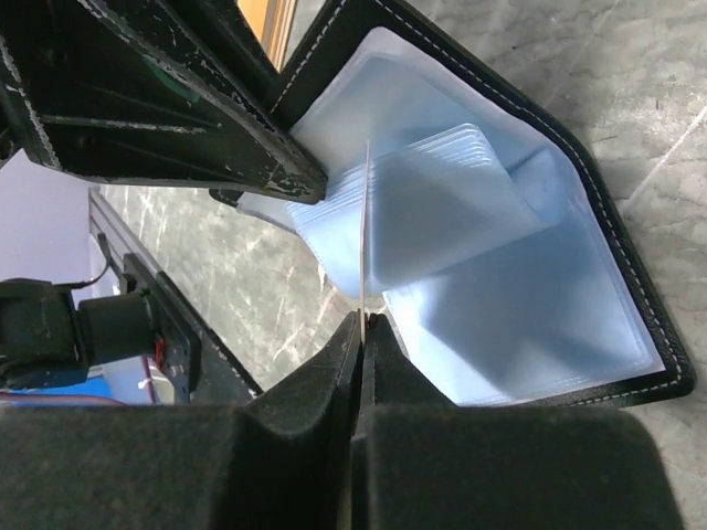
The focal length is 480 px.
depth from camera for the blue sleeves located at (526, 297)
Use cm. 15.4 cm
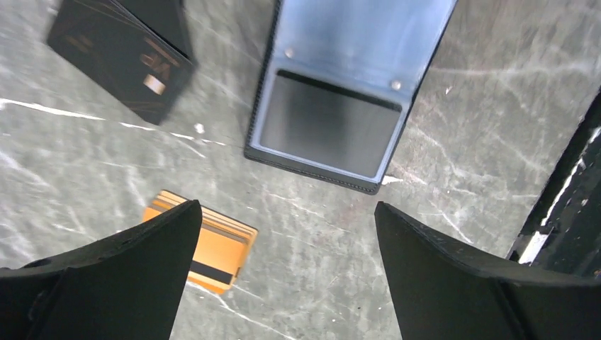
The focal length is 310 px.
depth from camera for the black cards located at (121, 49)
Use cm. 20.2 cm
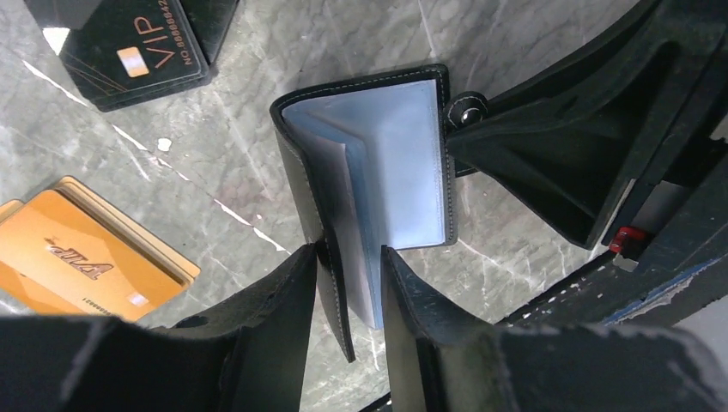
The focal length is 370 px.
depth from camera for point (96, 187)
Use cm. 19.0 cm
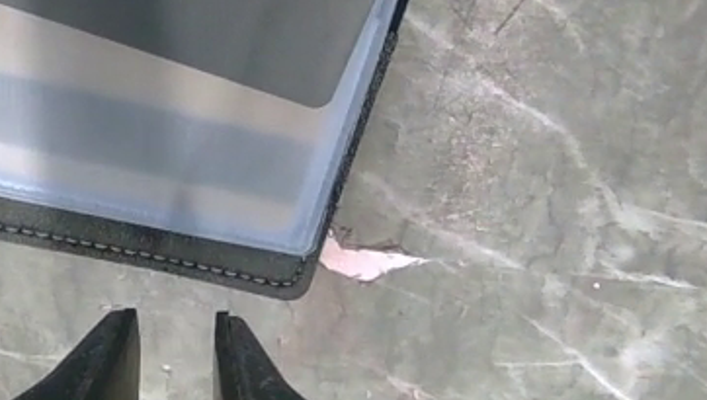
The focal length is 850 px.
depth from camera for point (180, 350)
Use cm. 17.9 cm
